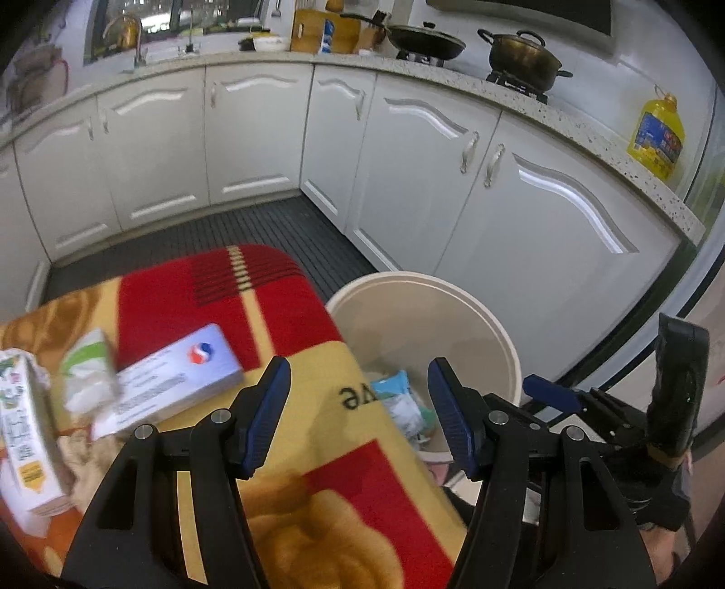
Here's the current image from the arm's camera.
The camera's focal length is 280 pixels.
> Am I right that the silver-blue flat box at (176, 379) is closer to the camera than the spot at pixel (339, 325), or not?
A: No
B: Yes
B
> What depth would a depth sensor at the camera report for the dark ribbed floor mat at (272, 230)?
A: 116.0 cm
B: 174.7 cm
A
> Can you estimate how far the silver-blue flat box at (176, 379) is from the dark ribbed floor mat at (272, 230)?
A: 109.8 cm
B: 74.3 cm
A
> What is the depth value of the cream bin at (498, 326)?
A: 66.6 cm
B: 36.4 cm
B
> Pick the farther one: the spot at pixel (562, 251) or the spot at pixel (325, 241).
A: the spot at pixel (325, 241)
B: the spot at pixel (562, 251)
A
> What depth does the camera see the spot at pixel (272, 410) at?
A: 9.1 cm
B: 4.2 cm
A
> Seen from the camera, which is farther off, the spot at pixel (300, 224) or the spot at pixel (422, 245)?
A: the spot at pixel (300, 224)
B: the spot at pixel (422, 245)
A
> The spot at pixel (272, 410) to the cream bin at (498, 326), how far?
A: 67.0 cm
B: 125.7 cm
C: 35.8 cm
D: 19.1 cm
C
